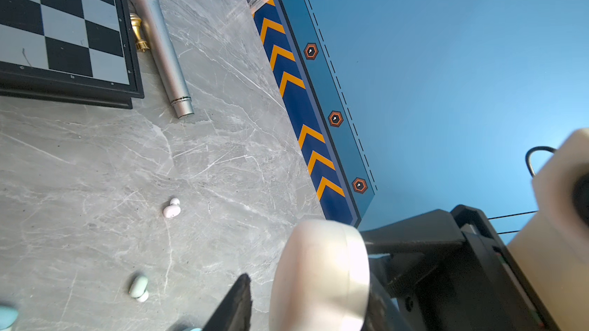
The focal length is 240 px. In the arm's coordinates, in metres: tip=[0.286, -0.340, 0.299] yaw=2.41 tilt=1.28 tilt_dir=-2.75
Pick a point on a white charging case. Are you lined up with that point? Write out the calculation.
White charging case: at (319, 287)
Spot straight below the gripper: (62, 305)
Error right in the picture ~ -0.011 m, ignoring height (the point only appears right of the landing spot because of the viewpoint)
Error up in the picture ~ -0.002 m
Picture right, in the arm's axes = (cos(yaw), sin(yaw)) = (cos(2.41), sin(2.41)) = (-0.744, 0.668)
Picture up, in the arm's axes = (-sin(yaw), cos(yaw)) = (-0.668, -0.744)
Move = error right * picture right + error up * picture up = -0.011 * (-0.744, 0.668) + (-0.002) * (-0.668, -0.744) = (0.010, -0.006) m
New position = tip + move = (0.286, -0.340) + (0.010, -0.006) = (0.296, -0.346) m
Distance to move = sqrt(0.010**2 + (-0.006)**2) = 0.012 m
Lined up (within 0.02 m)? 0.012 < 0.02, so yes
